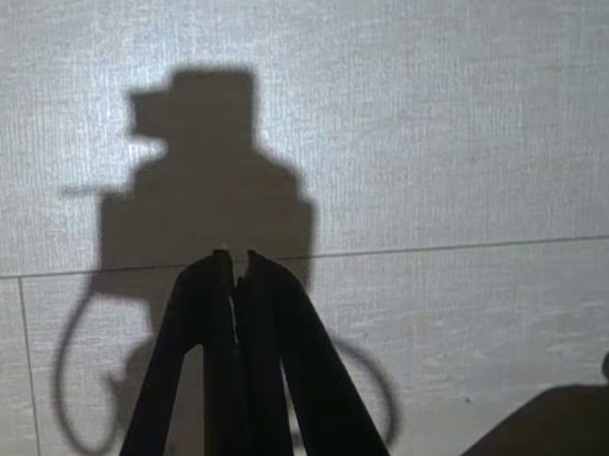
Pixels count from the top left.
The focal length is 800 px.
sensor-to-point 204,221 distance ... 20 inches
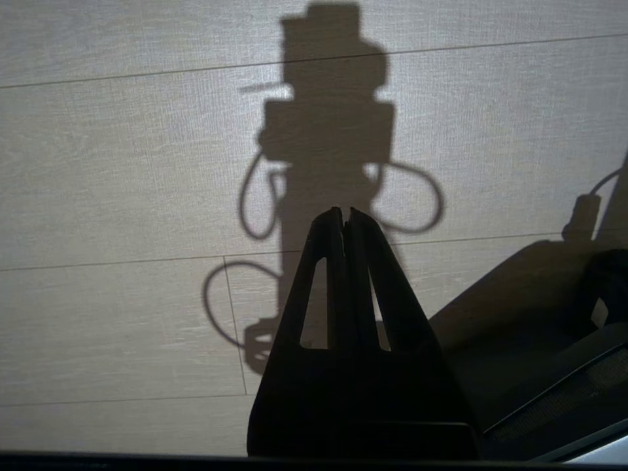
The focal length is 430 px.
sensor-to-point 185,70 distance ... 16 inches
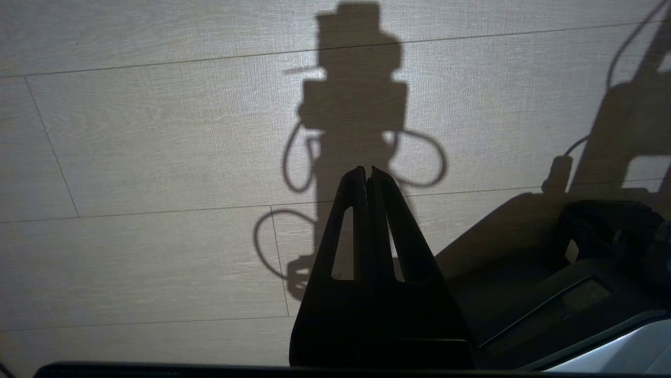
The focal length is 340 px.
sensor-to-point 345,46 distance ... 16 inches
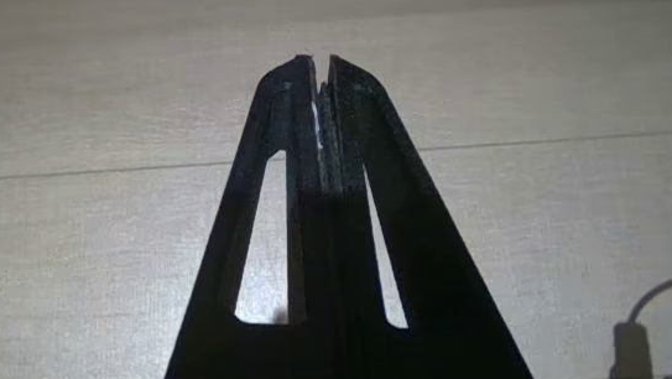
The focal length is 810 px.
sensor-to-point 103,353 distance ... 25 inches
